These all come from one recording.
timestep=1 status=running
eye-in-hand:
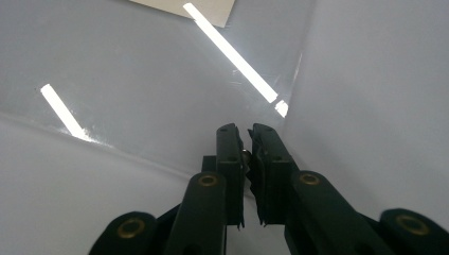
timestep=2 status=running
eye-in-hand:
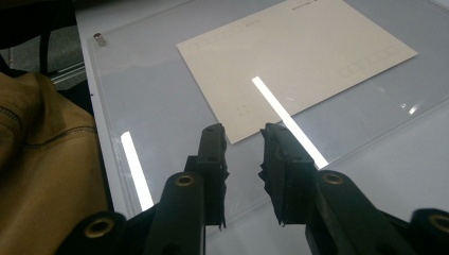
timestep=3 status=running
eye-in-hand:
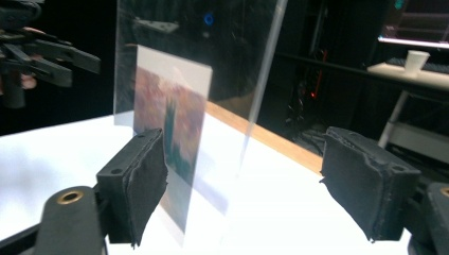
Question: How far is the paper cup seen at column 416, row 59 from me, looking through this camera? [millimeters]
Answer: 1015

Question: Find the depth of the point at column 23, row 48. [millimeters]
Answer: 319

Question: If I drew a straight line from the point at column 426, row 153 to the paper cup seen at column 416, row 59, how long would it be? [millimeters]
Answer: 735

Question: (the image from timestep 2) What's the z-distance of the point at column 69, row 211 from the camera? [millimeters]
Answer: 191

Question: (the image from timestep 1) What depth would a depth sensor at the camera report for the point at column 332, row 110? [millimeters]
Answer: 129

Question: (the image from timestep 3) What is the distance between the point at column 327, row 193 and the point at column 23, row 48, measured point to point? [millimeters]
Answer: 532

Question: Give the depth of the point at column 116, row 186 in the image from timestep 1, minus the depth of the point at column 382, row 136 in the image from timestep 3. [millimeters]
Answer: -1417

